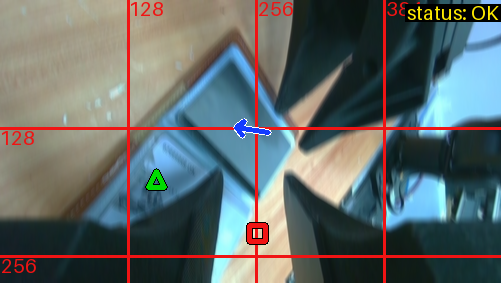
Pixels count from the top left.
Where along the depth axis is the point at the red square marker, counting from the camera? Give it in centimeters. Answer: ~20.8 centimetres.
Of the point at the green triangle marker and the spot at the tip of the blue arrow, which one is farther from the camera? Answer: The spot at the tip of the blue arrow.
